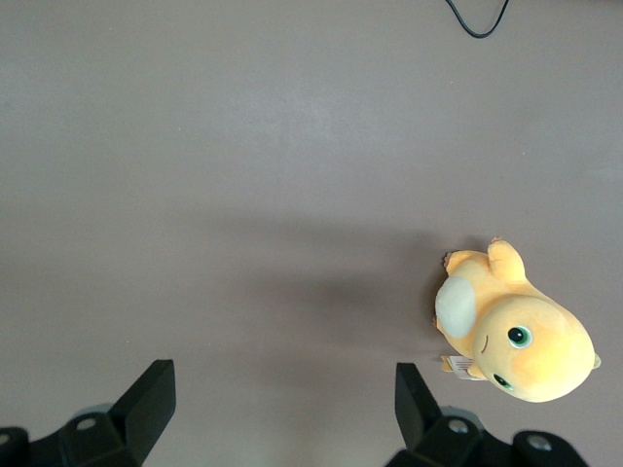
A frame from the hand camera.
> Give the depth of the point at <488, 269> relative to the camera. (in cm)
around 51.2 cm
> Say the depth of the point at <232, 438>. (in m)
around 0.660 m
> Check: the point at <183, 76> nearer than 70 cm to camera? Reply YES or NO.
YES
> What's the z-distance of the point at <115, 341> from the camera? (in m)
around 0.625 m
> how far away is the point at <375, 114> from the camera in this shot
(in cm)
around 55.3 cm
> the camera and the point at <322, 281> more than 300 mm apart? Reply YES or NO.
YES
